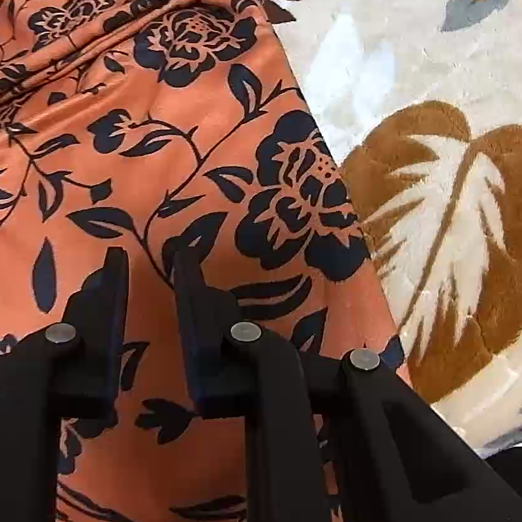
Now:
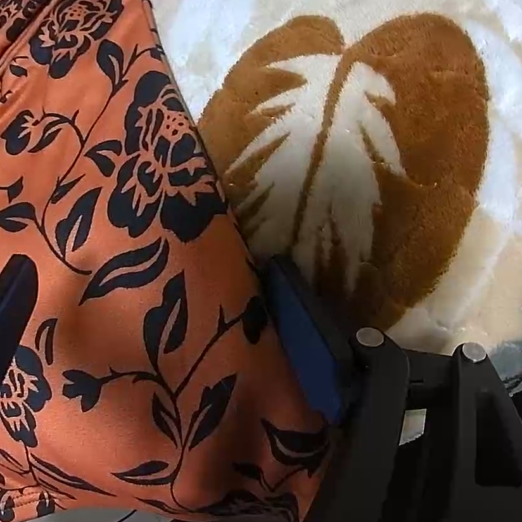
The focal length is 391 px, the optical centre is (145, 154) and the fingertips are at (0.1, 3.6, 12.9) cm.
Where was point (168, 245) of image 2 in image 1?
[311, 282]
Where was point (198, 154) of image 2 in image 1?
[349, 201]
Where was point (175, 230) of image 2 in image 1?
[322, 269]
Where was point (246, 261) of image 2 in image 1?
[387, 304]
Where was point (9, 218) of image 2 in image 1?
[94, 221]
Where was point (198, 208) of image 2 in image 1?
[351, 250]
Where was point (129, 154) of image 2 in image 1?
[264, 186]
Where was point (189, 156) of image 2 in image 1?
[343, 201]
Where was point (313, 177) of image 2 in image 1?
[441, 239]
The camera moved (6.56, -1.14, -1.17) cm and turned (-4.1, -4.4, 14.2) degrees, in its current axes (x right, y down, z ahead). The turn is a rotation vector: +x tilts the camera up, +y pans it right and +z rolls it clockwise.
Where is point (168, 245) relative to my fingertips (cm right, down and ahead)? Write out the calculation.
Match in image 1: (311, 282)
Lens distortion: too large to triangulate
Estimated depth: about 12.8 cm
Right of the camera = (x - centre x) * depth / focal length = (168 - 145) * 12.8 / 391 = 0.8 cm
Down from the camera = (y - centre y) * depth / focal length = (245 - 154) * 12.8 / 391 = 3.0 cm
From the fingertips = (right, down, depth) - fingertips = (0.8, 3.0, 12.8) - (0.1, 3.6, 12.9) = (0.7, -0.6, -0.1) cm
Between the fingers? yes
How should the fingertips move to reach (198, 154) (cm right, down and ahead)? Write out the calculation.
Match in image 1: (349, 201)
Lens distortion: too large to triangulate
Estimated depth: about 13.2 cm
Right of the camera = (x - centre x) * depth / focal length = (198 - 145) * 13.2 / 391 = 1.8 cm
Down from the camera = (y - centre y) * depth / focal length = (154 - 154) * 13.2 / 391 = 0.0 cm
From the fingertips = (right, down, depth) - fingertips = (1.8, 0.0, 13.2) - (0.1, 3.6, 12.9) = (1.7, -3.6, 0.3) cm
Between the fingers? no
